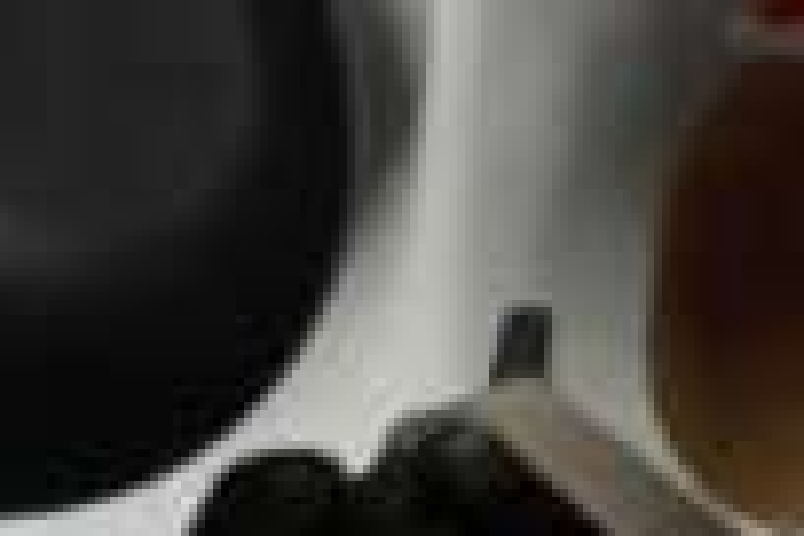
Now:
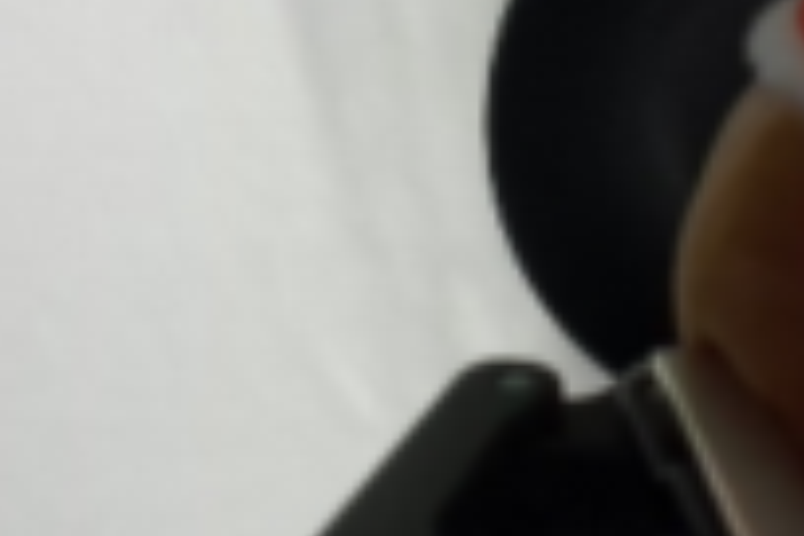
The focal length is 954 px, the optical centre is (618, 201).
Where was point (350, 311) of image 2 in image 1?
out of view
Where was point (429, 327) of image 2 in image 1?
out of view
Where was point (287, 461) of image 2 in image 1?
out of view
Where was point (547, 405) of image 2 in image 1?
on the gripper
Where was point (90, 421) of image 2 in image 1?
out of view
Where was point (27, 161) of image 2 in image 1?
out of view
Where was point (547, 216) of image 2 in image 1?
out of view
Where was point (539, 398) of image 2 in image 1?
on the gripper
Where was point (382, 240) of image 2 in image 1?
out of view
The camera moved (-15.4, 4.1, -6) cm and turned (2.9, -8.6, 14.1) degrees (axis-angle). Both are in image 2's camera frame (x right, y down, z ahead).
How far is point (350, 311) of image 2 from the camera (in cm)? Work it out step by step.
Match in image 1: out of view, so can't triangulate
Depth by eye: about 34.5 cm
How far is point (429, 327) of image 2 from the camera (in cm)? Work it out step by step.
Match in image 1: out of view, so can't triangulate
Depth by eye: about 34.4 cm
